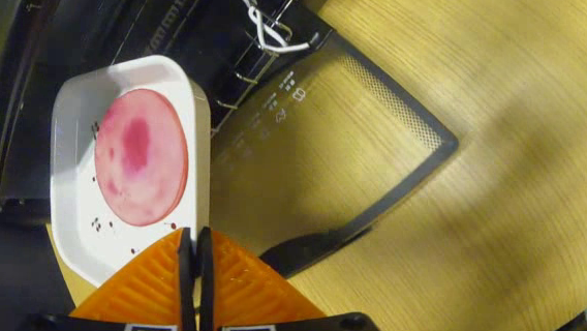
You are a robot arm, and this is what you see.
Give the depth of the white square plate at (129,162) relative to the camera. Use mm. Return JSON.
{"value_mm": 168}
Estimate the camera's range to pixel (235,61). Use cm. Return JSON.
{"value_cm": 21.6}
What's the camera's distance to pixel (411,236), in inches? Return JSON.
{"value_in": 8.0}
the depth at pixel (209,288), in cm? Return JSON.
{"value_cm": 10.3}
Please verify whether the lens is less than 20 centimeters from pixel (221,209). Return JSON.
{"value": false}
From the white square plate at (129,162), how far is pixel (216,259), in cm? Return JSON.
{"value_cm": 8.7}
